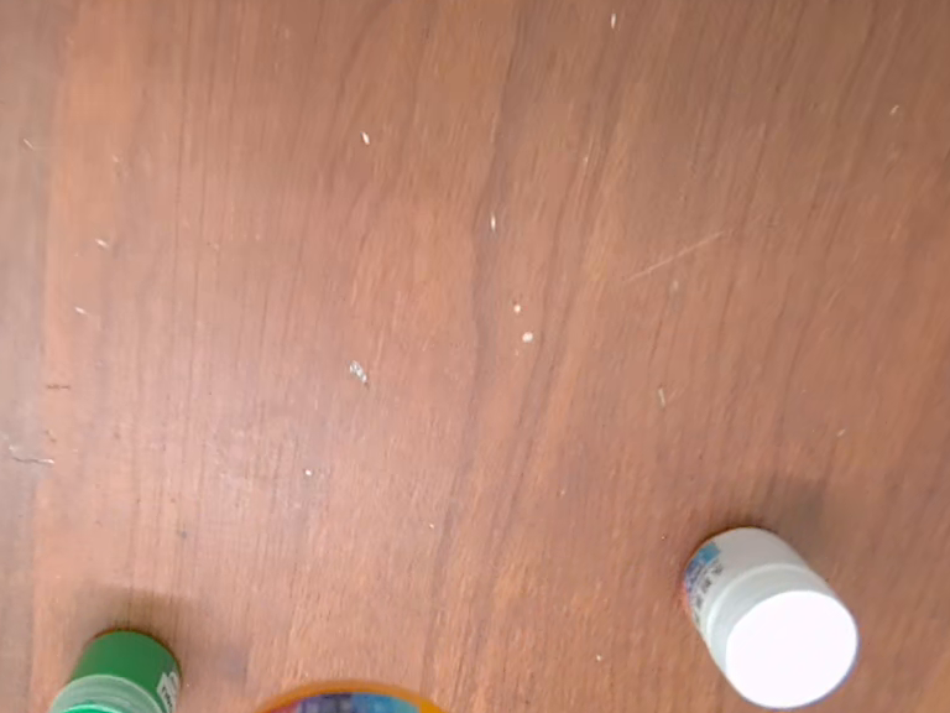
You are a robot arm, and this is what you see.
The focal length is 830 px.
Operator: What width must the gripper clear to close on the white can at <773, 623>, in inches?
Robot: approximately 1.3 in
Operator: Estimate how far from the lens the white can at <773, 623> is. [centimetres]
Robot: approximately 20.7 cm
